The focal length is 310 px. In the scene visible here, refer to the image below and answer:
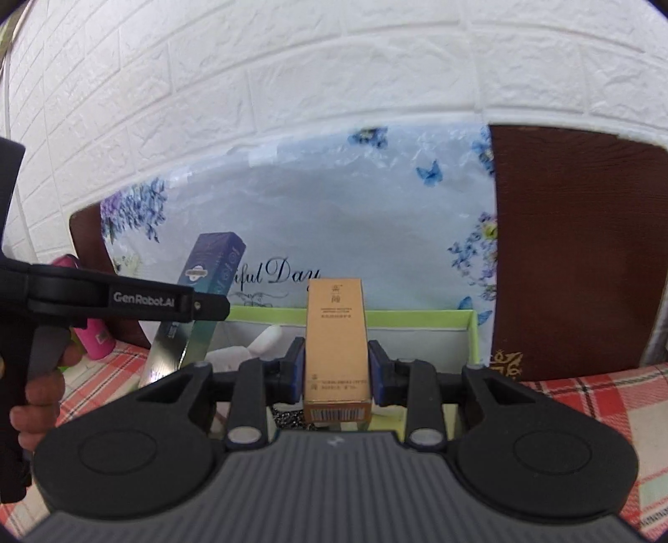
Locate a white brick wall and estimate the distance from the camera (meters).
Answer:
[334, 84], 0.231 meters

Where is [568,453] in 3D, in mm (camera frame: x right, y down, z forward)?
(47, 36, 40)

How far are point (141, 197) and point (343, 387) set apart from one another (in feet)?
1.104

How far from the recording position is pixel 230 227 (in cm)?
29.2

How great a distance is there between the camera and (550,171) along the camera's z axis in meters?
0.189

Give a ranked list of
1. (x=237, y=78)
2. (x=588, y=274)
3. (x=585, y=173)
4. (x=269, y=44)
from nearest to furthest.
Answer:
(x=585, y=173) → (x=588, y=274) → (x=269, y=44) → (x=237, y=78)

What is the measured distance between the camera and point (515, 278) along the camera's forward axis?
9.14 inches

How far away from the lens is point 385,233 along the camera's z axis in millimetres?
250

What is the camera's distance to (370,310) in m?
0.284

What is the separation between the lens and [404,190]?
0.760ft

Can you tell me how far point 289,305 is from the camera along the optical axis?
30.9 cm

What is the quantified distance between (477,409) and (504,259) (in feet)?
0.652

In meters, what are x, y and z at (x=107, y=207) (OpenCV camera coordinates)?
(-0.324, -0.090, 0.349)

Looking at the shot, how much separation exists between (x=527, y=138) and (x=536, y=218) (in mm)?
64

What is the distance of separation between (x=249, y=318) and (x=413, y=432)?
0.964 feet

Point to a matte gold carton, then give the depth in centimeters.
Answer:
[337, 347], 13.3 centimeters

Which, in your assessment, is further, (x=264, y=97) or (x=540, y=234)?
(x=264, y=97)

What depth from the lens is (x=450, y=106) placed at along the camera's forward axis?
8.40 inches

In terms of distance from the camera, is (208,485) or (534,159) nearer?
(208,485)
